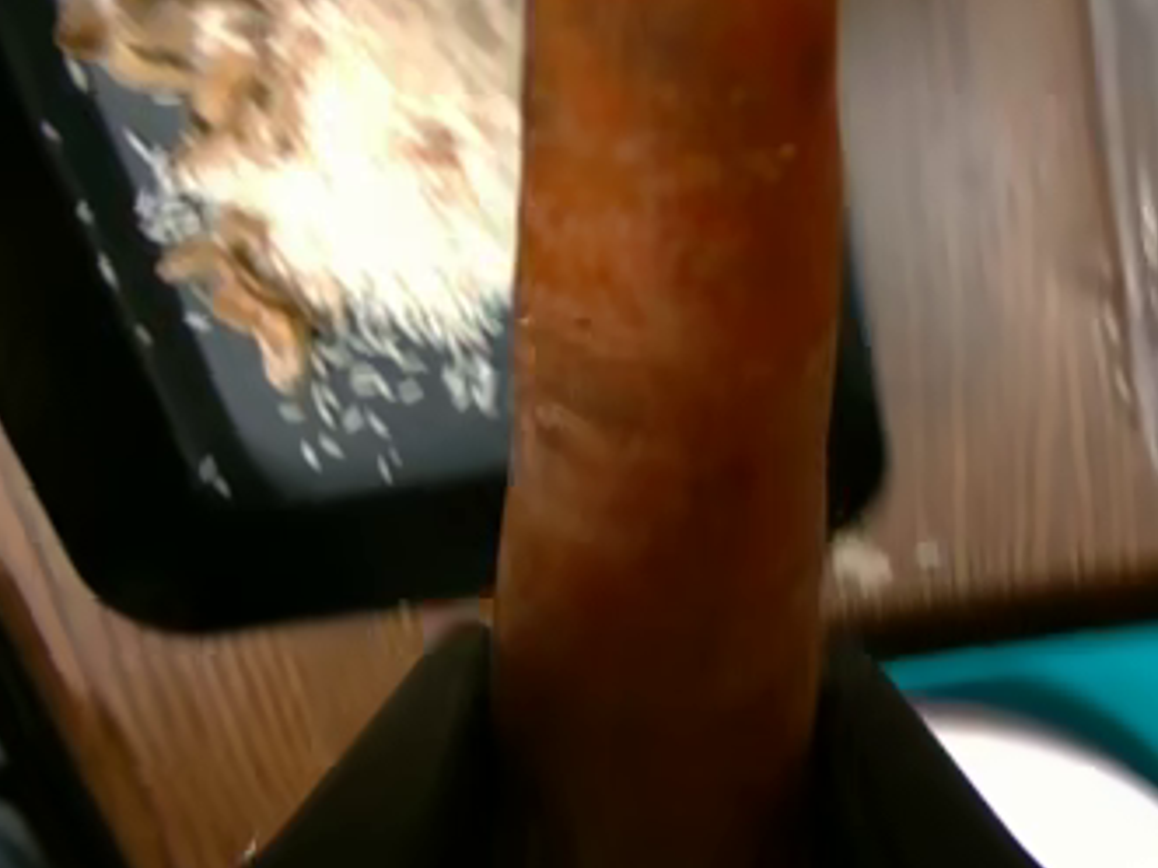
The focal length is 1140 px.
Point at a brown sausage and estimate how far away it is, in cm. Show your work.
Position in the image: (683, 148)
Edge pixels: (520, 267), (838, 283)
Apparent span = √((838 - 520)² + (283 - 267)²) = 318 px
Real span ≈ 2.3 cm
Depth = focal length · real span / apparent span = 1140 · 2.3 / 318 = 8.2 cm
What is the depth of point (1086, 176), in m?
0.244
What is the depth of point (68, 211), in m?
0.264
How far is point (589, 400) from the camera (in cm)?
7.9
